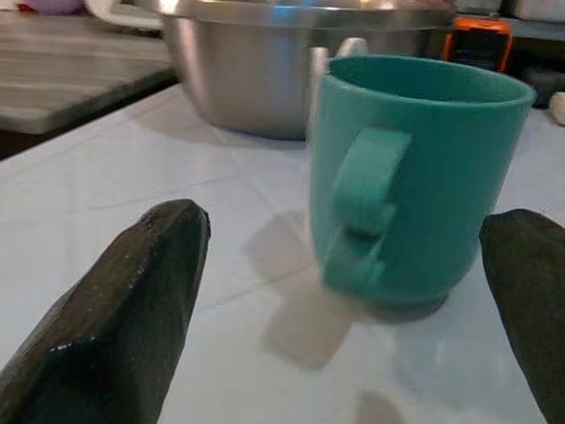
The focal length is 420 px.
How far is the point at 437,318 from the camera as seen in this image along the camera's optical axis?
0.585 ft

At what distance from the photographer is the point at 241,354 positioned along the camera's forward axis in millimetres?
160

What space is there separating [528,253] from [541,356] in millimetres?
19

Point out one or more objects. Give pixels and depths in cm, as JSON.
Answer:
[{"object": "handle", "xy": [366, 194], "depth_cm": 12.2}]

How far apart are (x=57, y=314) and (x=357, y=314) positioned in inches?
5.37

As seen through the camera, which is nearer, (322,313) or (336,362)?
(336,362)

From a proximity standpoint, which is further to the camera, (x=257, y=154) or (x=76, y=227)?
(x=257, y=154)

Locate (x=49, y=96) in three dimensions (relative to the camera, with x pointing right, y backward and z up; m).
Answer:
(-0.227, -0.417, 0.113)

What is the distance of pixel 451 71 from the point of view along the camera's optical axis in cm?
18.6

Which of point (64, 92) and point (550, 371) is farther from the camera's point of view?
point (64, 92)

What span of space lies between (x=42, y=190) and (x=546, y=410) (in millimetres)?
273

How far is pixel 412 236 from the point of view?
0.487ft

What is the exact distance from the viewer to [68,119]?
40.2 cm

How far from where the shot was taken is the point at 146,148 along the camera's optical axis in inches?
12.72

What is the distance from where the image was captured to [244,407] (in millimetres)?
142

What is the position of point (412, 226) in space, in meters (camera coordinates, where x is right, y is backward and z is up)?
(0.045, -0.146, -0.005)

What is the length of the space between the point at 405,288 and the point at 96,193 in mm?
191

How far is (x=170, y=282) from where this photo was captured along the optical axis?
0.077 meters
